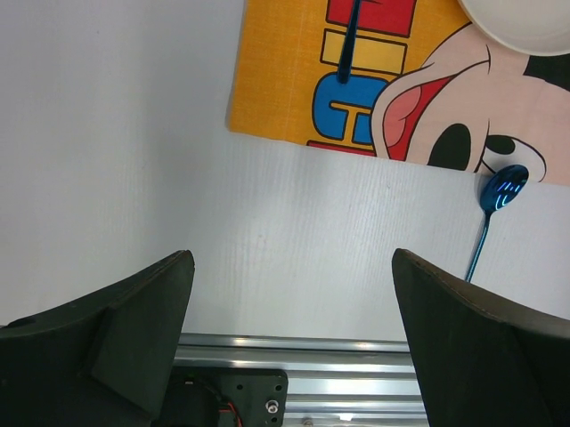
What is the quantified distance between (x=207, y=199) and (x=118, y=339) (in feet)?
0.758

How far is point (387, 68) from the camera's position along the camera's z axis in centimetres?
30.1

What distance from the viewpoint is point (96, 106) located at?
0.281m

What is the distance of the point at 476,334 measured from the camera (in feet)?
0.265

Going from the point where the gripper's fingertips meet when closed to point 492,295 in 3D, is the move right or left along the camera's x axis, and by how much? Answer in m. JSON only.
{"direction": "right", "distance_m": 0.054}

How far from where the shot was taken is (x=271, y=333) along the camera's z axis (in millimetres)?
355

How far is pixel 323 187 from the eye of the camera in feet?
1.058

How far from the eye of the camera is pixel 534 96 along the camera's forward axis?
32.5 cm

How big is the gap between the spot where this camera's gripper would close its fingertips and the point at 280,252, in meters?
0.185

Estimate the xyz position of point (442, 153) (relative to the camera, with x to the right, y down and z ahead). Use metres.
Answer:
(0.144, -0.057, 0.327)

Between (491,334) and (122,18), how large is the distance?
31.5cm

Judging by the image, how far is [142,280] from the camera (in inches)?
4.18

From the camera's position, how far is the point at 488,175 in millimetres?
339

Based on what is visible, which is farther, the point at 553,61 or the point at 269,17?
the point at 553,61

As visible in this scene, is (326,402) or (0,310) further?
(326,402)

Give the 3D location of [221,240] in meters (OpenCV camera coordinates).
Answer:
(-0.063, 0.025, 0.323)

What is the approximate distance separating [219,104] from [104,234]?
15.4 centimetres

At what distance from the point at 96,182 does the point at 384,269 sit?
11.01 inches

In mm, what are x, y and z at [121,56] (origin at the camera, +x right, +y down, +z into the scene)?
(-134, -126, 274)

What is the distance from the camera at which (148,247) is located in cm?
31.6

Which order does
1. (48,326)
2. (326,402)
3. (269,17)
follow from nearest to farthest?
(48,326)
(269,17)
(326,402)

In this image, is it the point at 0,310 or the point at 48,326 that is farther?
the point at 0,310

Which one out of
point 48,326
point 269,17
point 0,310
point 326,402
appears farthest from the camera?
point 326,402

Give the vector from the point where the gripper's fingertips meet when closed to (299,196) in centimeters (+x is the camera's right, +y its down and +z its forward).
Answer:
(0.8, -3.6, 17.2)

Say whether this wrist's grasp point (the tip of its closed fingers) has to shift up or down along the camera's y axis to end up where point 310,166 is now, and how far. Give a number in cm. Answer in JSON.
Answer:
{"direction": "up", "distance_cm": 6.2}

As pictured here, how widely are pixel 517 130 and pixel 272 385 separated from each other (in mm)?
354

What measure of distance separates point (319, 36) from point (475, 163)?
0.620 feet
